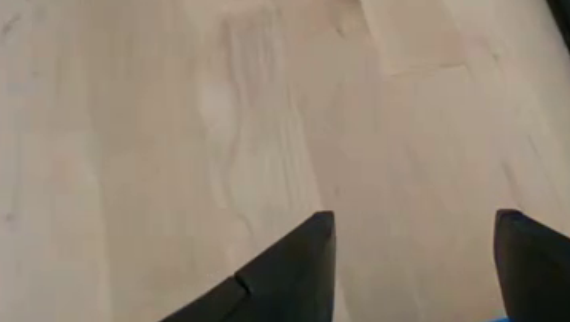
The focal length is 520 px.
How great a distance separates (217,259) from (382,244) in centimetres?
7.3

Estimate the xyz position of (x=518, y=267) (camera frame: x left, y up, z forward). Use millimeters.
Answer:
(-41, -19, 87)

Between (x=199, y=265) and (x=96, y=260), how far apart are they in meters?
0.042

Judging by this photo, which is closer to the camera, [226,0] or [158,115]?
[158,115]

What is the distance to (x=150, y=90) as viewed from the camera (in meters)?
0.255

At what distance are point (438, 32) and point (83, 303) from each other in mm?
213

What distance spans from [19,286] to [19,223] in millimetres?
26

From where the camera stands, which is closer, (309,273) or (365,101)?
(309,273)

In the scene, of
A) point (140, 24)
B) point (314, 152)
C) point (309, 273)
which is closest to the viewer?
point (309, 273)

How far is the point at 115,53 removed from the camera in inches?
10.26

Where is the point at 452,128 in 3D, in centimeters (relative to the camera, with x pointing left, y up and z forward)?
(-8.5, 1.7, 25.2)

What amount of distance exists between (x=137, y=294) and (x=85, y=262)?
26 millimetres

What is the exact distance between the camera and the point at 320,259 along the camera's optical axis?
85 mm

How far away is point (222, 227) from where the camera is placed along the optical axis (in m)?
0.234

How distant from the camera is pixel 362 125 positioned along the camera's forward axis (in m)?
0.251

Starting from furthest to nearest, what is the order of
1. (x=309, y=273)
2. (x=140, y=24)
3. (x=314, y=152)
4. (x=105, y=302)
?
(x=140, y=24)
(x=314, y=152)
(x=105, y=302)
(x=309, y=273)

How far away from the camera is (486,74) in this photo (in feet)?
0.860

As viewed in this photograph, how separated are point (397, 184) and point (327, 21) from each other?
9.5 cm

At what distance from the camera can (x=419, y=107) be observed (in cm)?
25.5

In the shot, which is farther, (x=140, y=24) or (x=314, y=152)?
(x=140, y=24)

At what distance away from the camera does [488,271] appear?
228 millimetres

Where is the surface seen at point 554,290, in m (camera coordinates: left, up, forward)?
(-0.041, -0.020, 0.074)

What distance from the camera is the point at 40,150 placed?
0.244 m
